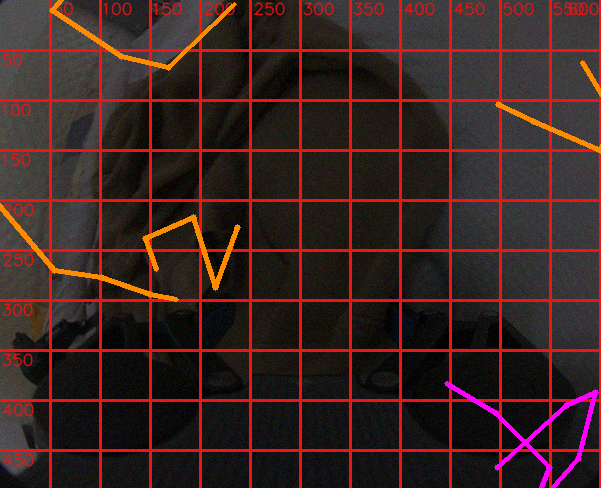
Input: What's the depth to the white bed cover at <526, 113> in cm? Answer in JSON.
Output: {"estimate_cm": 12.9}
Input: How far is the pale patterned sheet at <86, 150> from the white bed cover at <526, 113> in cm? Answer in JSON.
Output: {"estimate_cm": 85.1}
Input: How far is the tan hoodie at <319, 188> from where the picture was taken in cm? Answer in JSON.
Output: {"estimate_cm": 18.2}
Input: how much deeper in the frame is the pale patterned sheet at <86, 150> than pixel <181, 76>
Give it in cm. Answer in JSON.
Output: {"estimate_cm": 30.1}
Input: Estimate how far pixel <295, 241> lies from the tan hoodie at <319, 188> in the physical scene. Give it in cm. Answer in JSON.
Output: {"estimate_cm": 3.8}
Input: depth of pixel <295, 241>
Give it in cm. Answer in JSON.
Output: {"estimate_cm": 17.7}
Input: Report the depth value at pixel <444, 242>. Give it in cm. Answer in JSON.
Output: {"estimate_cm": 15.1}
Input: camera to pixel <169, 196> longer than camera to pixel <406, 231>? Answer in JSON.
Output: {"estimate": true}
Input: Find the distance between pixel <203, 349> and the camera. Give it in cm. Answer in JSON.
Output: {"estimate_cm": 6.8}
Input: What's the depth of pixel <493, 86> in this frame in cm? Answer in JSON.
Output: {"estimate_cm": 14.3}
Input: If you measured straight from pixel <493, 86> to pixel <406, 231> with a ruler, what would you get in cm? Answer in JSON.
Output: {"estimate_cm": 13.0}
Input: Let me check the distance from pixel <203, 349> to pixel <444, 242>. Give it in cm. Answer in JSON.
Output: {"estimate_cm": 14.0}
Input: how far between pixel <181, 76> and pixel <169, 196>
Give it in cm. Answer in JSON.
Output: {"estimate_cm": 13.5}
